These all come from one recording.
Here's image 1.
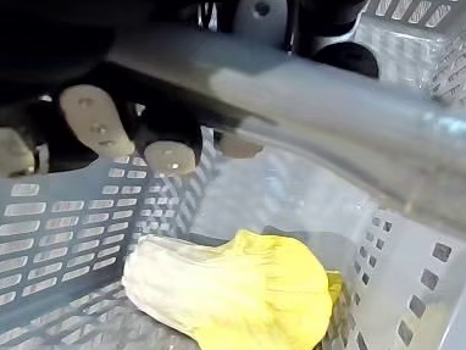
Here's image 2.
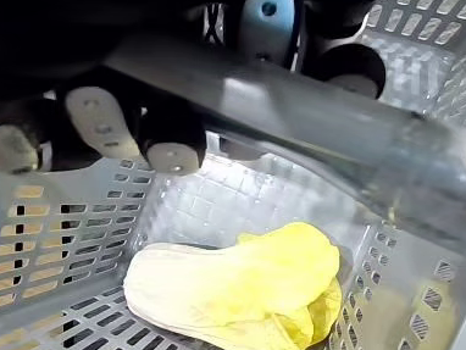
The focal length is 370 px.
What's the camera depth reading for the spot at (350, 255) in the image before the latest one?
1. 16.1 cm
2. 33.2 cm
2. 33.2 cm

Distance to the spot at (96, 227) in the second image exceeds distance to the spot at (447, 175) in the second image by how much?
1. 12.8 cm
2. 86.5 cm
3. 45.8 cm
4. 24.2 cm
4. 24.2 cm

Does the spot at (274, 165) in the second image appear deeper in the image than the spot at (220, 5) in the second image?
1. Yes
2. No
1. Yes

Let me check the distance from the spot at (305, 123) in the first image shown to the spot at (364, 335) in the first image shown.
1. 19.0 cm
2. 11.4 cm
1. 19.0 cm

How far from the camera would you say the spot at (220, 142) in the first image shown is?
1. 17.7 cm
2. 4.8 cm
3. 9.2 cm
3. 9.2 cm

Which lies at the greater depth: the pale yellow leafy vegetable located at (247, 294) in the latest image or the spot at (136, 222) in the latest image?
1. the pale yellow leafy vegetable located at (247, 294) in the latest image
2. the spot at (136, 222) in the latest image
2. the spot at (136, 222) in the latest image

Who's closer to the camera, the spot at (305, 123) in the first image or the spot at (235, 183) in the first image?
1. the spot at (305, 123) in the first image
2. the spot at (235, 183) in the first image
1. the spot at (305, 123) in the first image

